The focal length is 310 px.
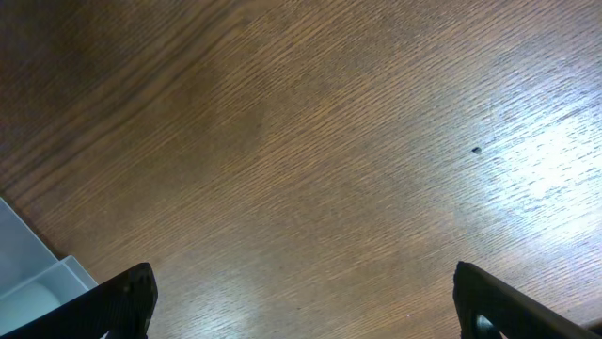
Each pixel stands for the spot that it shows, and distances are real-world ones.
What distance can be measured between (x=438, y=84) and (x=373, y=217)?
97mm

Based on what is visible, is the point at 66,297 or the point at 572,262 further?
the point at 66,297

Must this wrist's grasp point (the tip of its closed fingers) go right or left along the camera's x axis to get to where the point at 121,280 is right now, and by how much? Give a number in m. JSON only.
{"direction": "left", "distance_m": 0.048}

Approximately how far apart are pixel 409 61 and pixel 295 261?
0.160 m

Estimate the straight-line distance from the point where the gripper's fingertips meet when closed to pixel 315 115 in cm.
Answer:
12.4

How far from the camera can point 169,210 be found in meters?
0.232

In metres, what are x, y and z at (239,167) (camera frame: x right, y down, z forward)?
(-0.041, -0.001, 0.214)

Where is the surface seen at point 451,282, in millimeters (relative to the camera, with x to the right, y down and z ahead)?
(115, 85, 226)

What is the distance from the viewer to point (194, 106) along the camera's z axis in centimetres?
20.4

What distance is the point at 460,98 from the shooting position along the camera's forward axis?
0.602 feet

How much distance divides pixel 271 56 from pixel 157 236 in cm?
16.4

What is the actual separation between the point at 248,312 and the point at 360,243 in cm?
11.5

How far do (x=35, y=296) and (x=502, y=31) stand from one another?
1.354 feet

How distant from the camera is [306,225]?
0.224 meters

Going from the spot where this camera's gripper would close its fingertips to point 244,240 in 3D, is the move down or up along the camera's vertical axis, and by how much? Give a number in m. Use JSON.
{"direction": "down", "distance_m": 0.020}

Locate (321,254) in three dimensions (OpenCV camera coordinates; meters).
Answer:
(0.017, 0.065, 0.230)

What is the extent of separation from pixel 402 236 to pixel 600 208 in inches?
4.93

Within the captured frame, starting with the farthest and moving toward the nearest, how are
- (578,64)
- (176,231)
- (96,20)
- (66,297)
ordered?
(66,297) > (176,231) > (96,20) > (578,64)

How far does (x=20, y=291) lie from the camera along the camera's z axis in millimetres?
271

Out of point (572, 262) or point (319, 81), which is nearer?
point (319, 81)

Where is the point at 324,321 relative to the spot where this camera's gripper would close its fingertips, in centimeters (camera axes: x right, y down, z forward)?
(2.2, 9.2, 15.6)

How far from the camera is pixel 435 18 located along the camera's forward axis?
0.562 ft

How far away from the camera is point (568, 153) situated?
0.613 ft

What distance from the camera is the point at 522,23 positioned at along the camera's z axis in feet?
0.549

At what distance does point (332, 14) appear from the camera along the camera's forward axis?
0.177 m

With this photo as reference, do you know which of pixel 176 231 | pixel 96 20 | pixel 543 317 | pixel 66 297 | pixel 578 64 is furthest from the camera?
pixel 66 297
